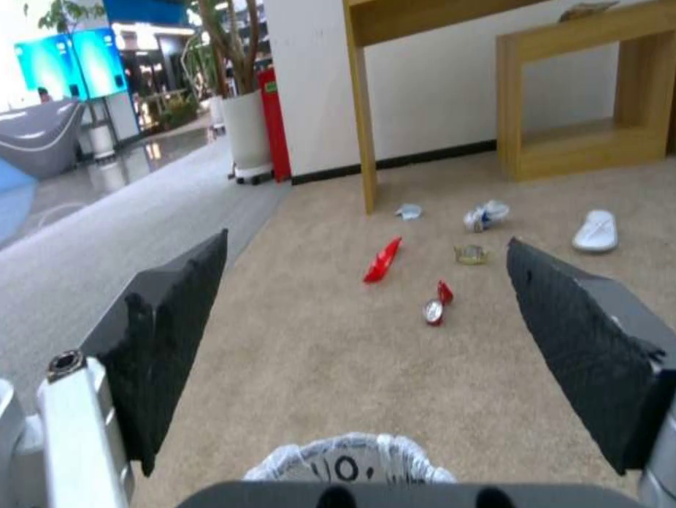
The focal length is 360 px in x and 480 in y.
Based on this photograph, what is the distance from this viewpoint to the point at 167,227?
2.186 metres

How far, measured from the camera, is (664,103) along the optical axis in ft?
4.812

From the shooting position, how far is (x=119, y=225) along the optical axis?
2.502 m

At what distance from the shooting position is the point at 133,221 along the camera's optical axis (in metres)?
2.498

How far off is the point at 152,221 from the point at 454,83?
2.010 metres

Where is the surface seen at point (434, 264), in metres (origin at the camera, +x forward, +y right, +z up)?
(1.176, 0.318, -0.025)

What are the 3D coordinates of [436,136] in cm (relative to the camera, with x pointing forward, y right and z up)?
(210.6, 58.3, 52.0)

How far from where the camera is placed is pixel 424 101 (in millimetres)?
2072

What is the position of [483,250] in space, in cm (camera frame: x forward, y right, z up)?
(116.3, 47.5, 0.9)

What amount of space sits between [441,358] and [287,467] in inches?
21.66

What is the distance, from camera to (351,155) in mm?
2230

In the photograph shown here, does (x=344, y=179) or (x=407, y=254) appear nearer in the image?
(x=407, y=254)

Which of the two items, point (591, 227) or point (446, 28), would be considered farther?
point (446, 28)

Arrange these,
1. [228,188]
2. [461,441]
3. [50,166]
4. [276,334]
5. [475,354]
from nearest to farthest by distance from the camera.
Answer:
[461,441]
[475,354]
[276,334]
[228,188]
[50,166]

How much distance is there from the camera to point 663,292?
84.3cm

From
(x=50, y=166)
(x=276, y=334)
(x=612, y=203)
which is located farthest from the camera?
(x=50, y=166)

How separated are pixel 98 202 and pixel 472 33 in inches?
133.30

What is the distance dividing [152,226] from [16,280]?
0.718m

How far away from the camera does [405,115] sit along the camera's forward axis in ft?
6.922

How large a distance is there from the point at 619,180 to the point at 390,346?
1.162 m

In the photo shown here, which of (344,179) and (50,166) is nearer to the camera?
(344,179)

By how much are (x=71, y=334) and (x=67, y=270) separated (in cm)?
79.8

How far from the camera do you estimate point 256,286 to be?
1318 mm
